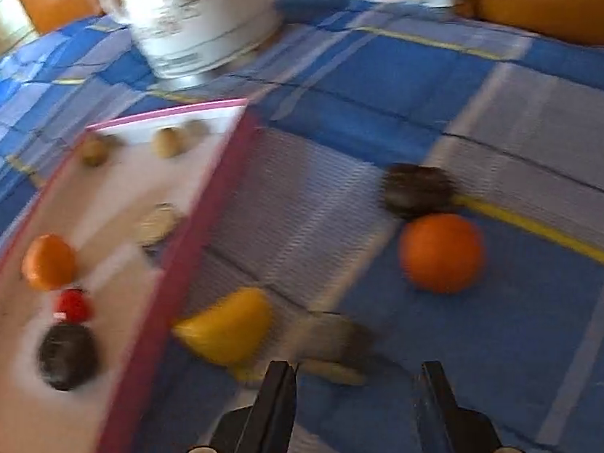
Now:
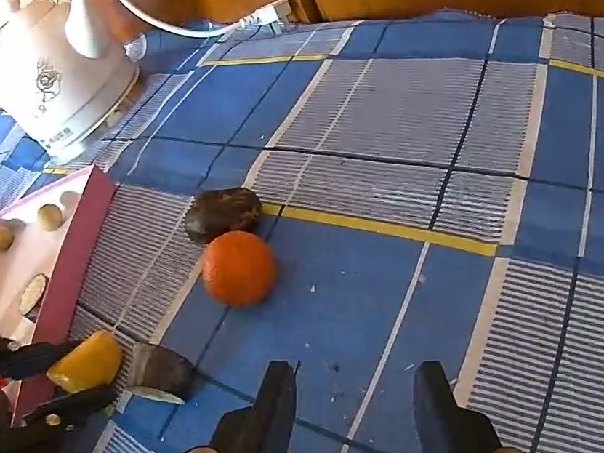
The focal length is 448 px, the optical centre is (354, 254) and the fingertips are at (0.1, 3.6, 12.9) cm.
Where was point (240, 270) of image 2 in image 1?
[461, 256]
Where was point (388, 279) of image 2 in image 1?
[581, 296]
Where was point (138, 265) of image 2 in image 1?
[290, 220]
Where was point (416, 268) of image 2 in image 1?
out of view
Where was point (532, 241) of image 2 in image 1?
out of view
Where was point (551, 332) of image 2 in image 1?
out of view
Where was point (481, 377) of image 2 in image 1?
out of view
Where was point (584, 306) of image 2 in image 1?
out of view
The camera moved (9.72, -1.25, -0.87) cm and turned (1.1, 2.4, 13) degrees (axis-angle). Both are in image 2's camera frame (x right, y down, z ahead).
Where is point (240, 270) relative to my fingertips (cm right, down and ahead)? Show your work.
In image 1: (461, 256)
Lens distortion: small
Corrected for the turn = (461, 256) rotated by (-1.1, -2.4, -13) degrees = (440, 243)
Disparity in x = 440 - 240 = 200 px
Pixels from centre = 440 - 354 = 86 px
Depth = (focal length * move right - pixels from centre * move ahead) / disparity = (448 * 9.72 - 86 * (-0.87)) / 200 = (4354.56 - (-74.82)) / 200 = 4429.38 / 200 = 22.1 cm
Right of the camera = (x - centre x) * depth / focal length = (240 - 354) * 22.1 / 448 = -5.6 cm
Down from the camera = (y - centre y) * depth / focal length = (270 - 254) * 22.1 / 448 = 0.8 cm
From the fingertips = (right, down, depth) - fingertips = (-5.6, 0.8, 22.1) - (0.1, 3.6, 12.9) = (-5.7, -2.8, 9.2) cm
Is that point where the fingertips would close? no
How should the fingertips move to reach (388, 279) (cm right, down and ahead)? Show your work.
In image 1: (581, 296)
Lens distortion: too large to triangulate
Depth by eye ~ 22.6 cm
Right of the camera = (x - centre x) * depth / focal length = (388 - 354) * 22.6 / 448 = 1.7 cm
Down from the camera = (y - centre y) * depth / focal length = (279 - 254) * 22.6 / 448 = 1.3 cm
From the fingertips = (right, down, depth) - fingertips = (1.7, 1.3, 22.6) - (0.1, 3.6, 12.9) = (1.6, -2.3, 9.7) cm
Is that point where the fingertips would close? no
